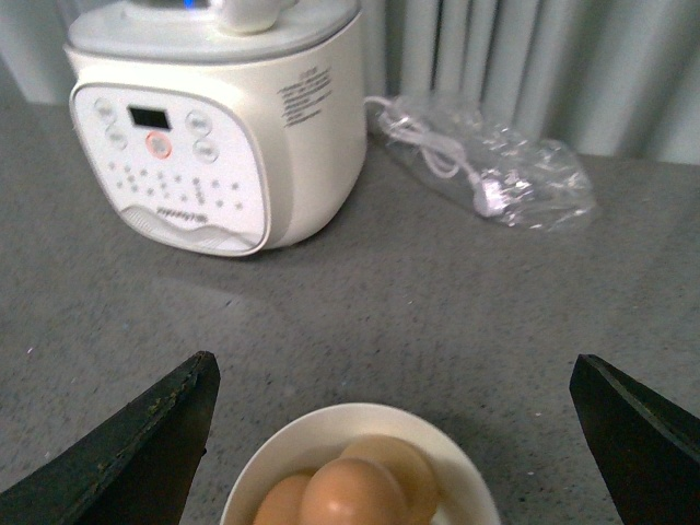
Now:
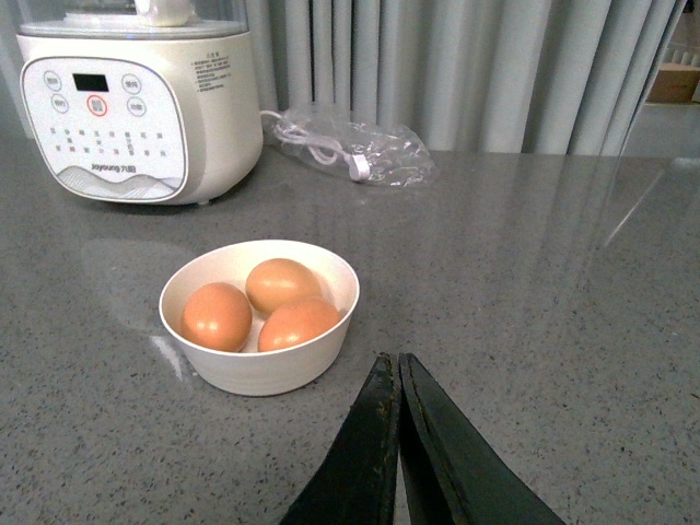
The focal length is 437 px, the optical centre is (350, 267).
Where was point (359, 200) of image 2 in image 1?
[485, 253]
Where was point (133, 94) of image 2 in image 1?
[202, 136]
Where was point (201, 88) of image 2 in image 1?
[290, 121]
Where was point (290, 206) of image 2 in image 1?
[395, 258]
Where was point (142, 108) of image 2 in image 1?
[213, 153]
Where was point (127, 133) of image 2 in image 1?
[196, 180]
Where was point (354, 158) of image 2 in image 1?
[484, 184]
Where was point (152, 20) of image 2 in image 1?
[228, 22]
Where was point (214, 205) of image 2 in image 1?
[302, 247]
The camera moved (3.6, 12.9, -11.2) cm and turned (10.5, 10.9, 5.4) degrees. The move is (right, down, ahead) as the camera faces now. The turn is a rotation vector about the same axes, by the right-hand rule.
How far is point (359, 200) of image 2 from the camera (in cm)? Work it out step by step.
Same point in image 1: (485, 253)
Lens distortion: small
Without the rotation = (485, 253) rotated by (-10.5, -10.9, -5.4) degrees = (401, 324)
Shift in y = 324 − 200 = 124 px
Pixels from centre = 324 − 267 = 57 px
Depth = (focal length × move down − pixels from centre × move ahead) / shift = (437 × 12.9 − 57 × (-11.2)) / 124 = (5637.3 − (-638.4)) / 124 = 6275.7 / 124 = 50.6 cm
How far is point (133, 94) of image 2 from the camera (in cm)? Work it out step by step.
Same point in image 1: (202, 136)
Lens distortion: small
Without the rotation = (202, 136) rotated by (-10.5, -10.9, -5.4) degrees = (100, 231)
Shift in y = 231 − 94 = 137 px
Pixels from centre = 231 − 267 = -36 px
Depth = (focal length × move down − pixels from centre × move ahead) / shift = (437 × 12.9 − (-36) × (-11.2)) / 137 = (5637.3 − 403.2) / 137 = 5234.1 / 137 = 38.2 cm
